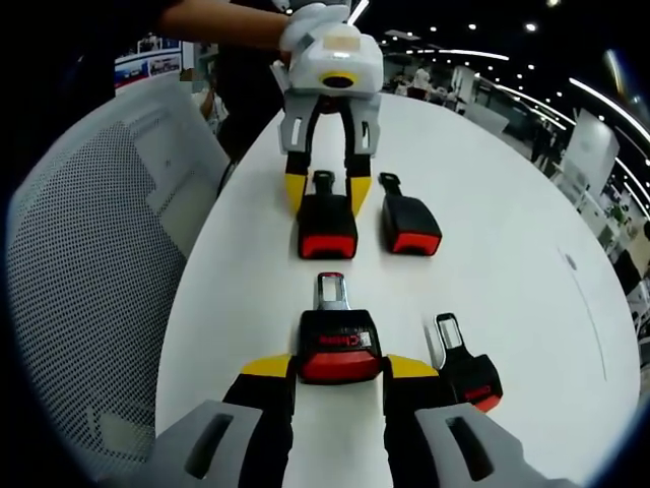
In this photo, of the surface at (167, 149) and the surface at (299, 126), the more distant one is the surface at (167, 149).
Relative to the surface at (507, 333), the surface at (233, 218) is further back by 76 mm.
The camera is separated from the surface at (255, 201) by 249 mm.
Between the surface at (225, 158) and the surface at (411, 299), the one lying at greater depth is the surface at (225, 158).
The segment joining the surface at (255, 201) and the surface at (225, 158) has a length of 130 mm.
